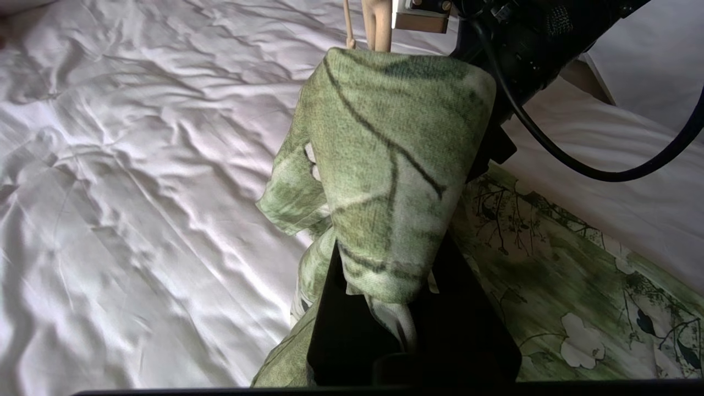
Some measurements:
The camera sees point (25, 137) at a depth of 0.443 m.
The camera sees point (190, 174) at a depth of 0.419 m.
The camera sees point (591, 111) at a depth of 0.493 m.
